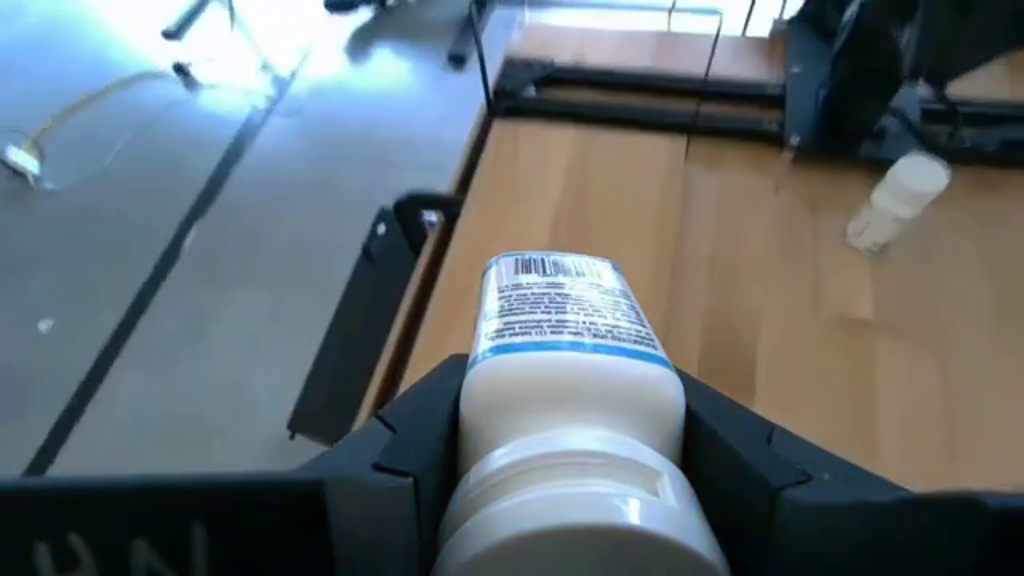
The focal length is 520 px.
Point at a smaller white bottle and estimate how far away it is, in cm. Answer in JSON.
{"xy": [919, 176], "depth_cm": 42.5}
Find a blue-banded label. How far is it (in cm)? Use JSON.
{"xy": [560, 304], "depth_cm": 10.2}
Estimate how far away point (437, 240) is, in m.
0.505
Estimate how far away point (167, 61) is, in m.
2.021
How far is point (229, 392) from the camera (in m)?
1.331
